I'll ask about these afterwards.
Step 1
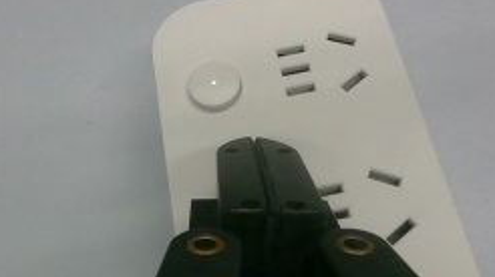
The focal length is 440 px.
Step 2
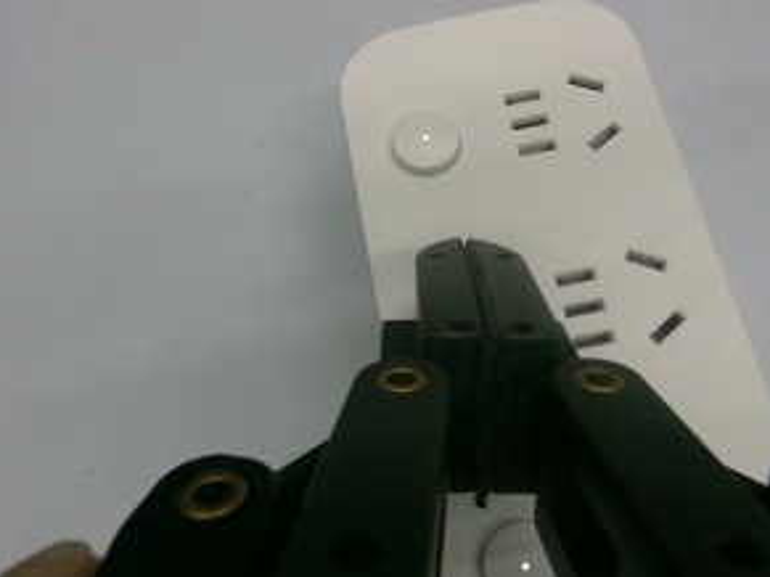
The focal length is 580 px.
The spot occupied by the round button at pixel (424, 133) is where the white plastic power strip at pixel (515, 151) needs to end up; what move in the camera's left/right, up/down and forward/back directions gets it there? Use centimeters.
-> 1.9 cm to the left, 0.4 cm up, 0.0 cm forward
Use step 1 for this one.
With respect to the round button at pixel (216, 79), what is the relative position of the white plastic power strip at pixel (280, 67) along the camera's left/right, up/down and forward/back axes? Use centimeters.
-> 1.8 cm to the right, 0.4 cm up, 0.1 cm forward
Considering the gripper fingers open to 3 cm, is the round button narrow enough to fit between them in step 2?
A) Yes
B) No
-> A
